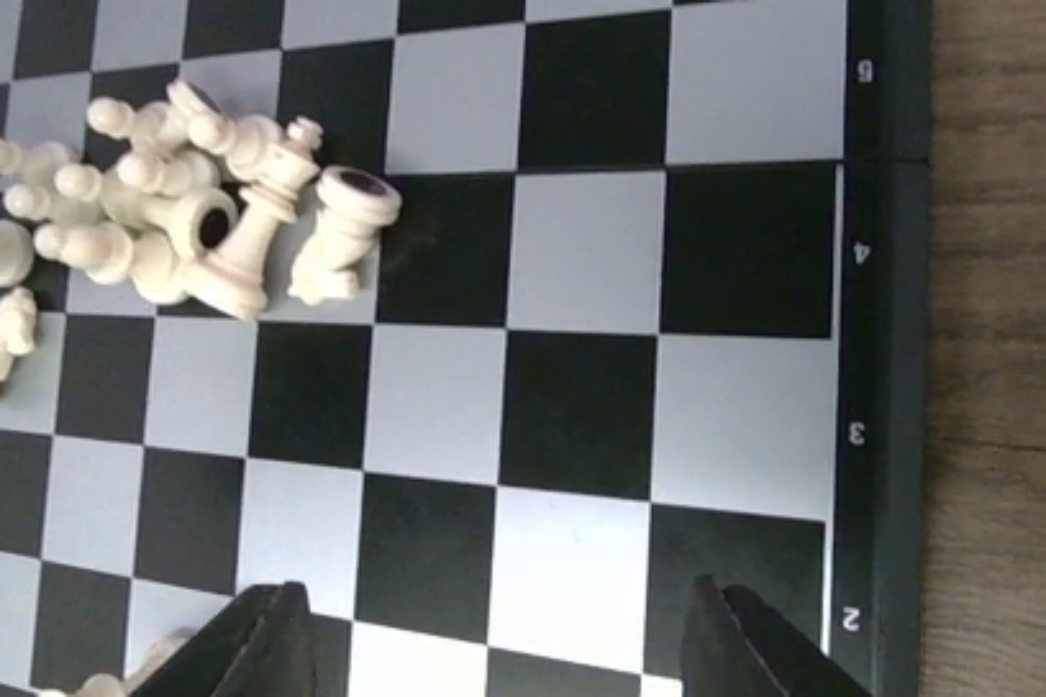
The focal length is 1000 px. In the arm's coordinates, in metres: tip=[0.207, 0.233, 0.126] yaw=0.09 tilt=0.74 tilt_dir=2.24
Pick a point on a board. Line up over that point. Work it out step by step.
Board: pixel (619, 375)
Going straight down, the gripper lands at: (734, 555)
Offset right in the picture ≈ -0.021 m
Offset up in the picture ≈ 0.033 m
Picture right, in the arm's axes = (cos(yaw), sin(yaw)) = (cos(0.09), sin(0.09)) = (0.996, 0.090)
Picture up, in the arm's axes = (-sin(yaw), cos(yaw)) = (-0.090, 0.996)
Move = offset right * picture right + offset up * picture up = -0.021 * (0.996, 0.090) + 0.033 * (-0.090, 0.996) = (-0.024, 0.031) m
New position = tip + move = (0.207, 0.233) + (-0.024, 0.031) = (0.183, 0.264) m
Distance to move = sqrt((-0.024)^2 + 0.031^2) = 0.039 m
Lined up before the move (within 0.02 m)? 0.039 >= 0.02, so no
